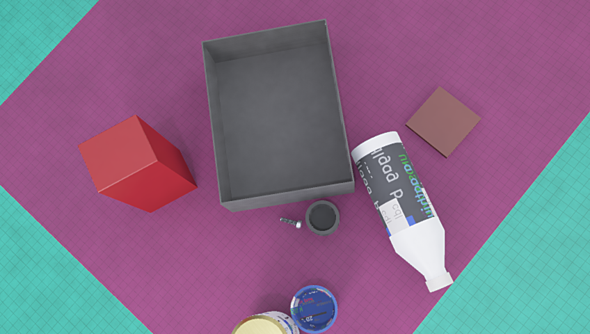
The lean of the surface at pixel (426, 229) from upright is 74°.
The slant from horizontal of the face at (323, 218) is 0°.
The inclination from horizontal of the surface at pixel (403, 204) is 6°.
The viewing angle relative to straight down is 14°.
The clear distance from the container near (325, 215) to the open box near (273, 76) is 0.9 cm.
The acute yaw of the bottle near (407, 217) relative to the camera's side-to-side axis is 67°.
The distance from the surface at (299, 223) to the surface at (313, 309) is 10.9 cm.
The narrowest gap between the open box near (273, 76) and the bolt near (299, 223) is 1.7 cm.
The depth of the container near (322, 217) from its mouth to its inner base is 2.6 cm.
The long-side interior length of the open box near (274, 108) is 21.3 cm.
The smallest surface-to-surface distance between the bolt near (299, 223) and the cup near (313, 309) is 7.8 cm.
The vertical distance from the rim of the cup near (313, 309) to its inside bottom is 4.0 cm.
